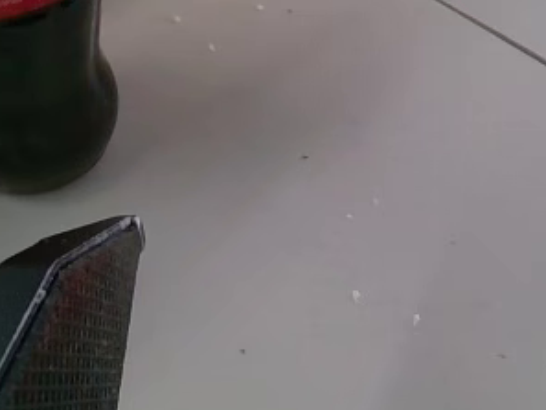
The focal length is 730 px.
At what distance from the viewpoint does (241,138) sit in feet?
0.840

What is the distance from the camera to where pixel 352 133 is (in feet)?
0.873

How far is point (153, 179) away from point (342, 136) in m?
0.071

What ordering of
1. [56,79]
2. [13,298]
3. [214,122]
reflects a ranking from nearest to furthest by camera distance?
[13,298]
[56,79]
[214,122]

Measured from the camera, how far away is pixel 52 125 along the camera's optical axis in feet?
0.678

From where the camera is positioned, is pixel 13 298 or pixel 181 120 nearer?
pixel 13 298

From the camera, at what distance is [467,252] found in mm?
246

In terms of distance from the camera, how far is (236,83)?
0.882ft

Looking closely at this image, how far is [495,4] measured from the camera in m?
0.321

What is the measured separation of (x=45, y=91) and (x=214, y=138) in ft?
0.237

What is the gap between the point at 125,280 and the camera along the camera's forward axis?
0.097 m

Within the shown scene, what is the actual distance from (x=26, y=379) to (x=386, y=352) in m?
0.170

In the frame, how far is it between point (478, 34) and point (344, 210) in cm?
11.7

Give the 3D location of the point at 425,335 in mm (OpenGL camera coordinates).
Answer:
(48, -41, -227)

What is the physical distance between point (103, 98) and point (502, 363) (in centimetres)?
14.7

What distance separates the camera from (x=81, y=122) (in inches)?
8.44

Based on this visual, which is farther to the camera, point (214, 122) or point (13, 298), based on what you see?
point (214, 122)

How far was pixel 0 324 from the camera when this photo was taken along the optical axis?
68 mm

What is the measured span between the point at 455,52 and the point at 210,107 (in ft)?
0.362

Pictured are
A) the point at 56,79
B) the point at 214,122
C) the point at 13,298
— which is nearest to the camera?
the point at 13,298

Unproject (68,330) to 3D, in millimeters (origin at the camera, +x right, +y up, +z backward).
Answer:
(-21, -13, -75)

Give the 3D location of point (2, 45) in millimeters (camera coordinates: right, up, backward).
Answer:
(-64, 38, -172)
